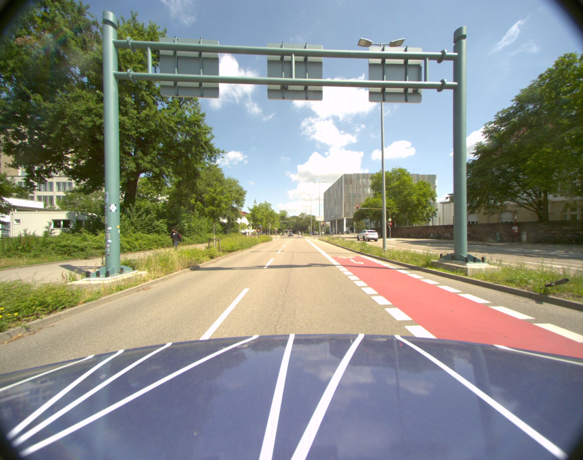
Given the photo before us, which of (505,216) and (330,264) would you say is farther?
(505,216)

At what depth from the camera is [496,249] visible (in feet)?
61.2

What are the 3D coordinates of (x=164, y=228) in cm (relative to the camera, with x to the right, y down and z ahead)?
(-1034, -28, 1655)

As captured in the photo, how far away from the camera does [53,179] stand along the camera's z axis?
17.2 m

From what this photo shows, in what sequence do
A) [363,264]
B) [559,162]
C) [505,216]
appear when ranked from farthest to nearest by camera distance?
[505,216]
[559,162]
[363,264]

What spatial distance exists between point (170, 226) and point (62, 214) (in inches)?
661

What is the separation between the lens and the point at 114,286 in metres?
5.50

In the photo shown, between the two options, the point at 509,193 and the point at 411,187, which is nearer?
the point at 509,193

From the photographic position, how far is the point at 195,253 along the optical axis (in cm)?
1040

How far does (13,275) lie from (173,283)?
5976 millimetres

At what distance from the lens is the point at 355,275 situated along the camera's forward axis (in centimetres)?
733

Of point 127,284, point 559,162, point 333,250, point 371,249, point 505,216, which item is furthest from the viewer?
point 505,216

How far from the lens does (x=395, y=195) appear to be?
44010 mm

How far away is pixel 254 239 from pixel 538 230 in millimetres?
29496

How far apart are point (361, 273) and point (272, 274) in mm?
3379

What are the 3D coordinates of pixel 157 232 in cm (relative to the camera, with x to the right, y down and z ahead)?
(-1082, 4, 1643)

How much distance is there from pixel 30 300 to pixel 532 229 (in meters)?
35.1

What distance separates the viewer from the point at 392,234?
149 feet

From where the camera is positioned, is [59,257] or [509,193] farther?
[509,193]

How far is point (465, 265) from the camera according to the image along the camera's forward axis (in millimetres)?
6139

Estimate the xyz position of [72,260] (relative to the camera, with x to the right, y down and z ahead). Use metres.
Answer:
(-10.85, 1.40, 10.10)

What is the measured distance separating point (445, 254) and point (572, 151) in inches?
688

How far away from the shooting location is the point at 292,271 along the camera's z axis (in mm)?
8519
